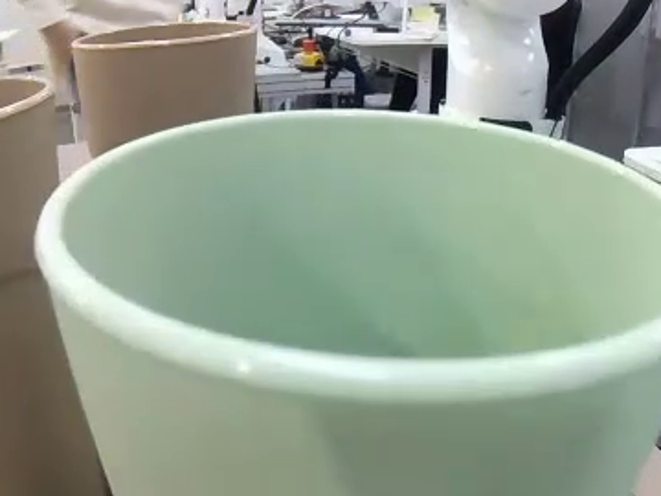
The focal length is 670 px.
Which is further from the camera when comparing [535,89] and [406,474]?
[535,89]

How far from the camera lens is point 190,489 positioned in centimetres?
6.1

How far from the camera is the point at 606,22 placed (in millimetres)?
3315

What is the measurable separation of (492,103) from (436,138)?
0.587 meters

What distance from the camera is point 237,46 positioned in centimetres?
27.7

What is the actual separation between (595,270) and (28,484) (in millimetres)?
178

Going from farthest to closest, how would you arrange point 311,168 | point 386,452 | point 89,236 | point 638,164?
point 638,164 → point 311,168 → point 89,236 → point 386,452

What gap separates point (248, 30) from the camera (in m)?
0.286

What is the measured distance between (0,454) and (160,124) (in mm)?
150

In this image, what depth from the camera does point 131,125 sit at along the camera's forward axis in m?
0.271

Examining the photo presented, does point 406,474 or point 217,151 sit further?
point 217,151

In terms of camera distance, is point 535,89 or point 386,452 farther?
point 535,89

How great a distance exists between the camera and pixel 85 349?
6.2cm

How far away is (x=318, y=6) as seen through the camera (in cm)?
254.3

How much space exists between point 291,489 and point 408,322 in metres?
0.069

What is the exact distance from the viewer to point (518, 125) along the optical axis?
0.660 m

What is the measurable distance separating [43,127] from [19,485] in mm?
109

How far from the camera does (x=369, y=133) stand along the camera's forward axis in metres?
0.109

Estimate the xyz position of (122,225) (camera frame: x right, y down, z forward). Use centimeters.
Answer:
(-3.0, -0.4, 9.2)

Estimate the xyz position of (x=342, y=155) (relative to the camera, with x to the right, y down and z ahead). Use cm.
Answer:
(0.2, -1.5, 11.0)

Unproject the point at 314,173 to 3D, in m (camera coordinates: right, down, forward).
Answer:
(-0.003, -0.012, 0.111)

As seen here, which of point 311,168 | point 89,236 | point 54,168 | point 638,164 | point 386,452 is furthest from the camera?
point 638,164

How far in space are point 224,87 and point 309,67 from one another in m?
1.904
